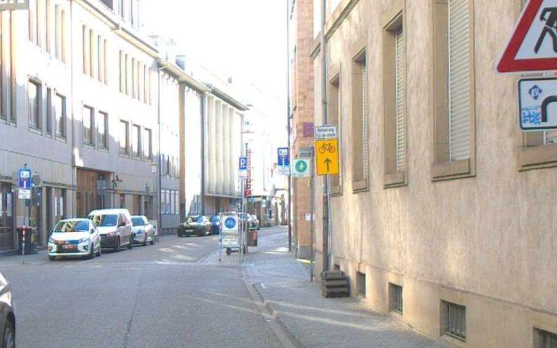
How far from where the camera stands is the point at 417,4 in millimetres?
12852

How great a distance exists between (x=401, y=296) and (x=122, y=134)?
47.9m

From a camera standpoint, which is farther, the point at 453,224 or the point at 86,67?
the point at 86,67

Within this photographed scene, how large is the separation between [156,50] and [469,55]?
194 ft

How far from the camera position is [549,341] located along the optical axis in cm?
884

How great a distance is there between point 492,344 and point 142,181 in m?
55.9

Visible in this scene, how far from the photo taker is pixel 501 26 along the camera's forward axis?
384 inches

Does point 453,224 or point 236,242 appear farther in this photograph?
point 236,242

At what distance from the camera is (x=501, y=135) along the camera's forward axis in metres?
9.81

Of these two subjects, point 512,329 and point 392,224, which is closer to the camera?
point 512,329

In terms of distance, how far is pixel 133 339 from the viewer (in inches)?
497

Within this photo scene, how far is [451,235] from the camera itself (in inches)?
452

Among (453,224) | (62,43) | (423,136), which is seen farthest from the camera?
(62,43)

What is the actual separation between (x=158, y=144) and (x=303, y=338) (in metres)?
57.8

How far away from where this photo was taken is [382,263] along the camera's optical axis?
15.4 meters

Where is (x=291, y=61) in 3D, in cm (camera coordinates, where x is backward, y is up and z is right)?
(-4009, 426, 50)

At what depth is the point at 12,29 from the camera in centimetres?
3924

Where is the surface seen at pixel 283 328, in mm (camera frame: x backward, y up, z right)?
(-14428, -2141, 66)

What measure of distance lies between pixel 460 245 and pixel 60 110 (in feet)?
128

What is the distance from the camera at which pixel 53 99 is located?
150ft

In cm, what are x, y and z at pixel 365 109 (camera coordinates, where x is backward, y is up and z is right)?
(-1797, 109, 153)

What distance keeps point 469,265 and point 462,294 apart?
416mm

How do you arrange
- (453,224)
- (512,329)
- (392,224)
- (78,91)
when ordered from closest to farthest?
1. (512,329)
2. (453,224)
3. (392,224)
4. (78,91)
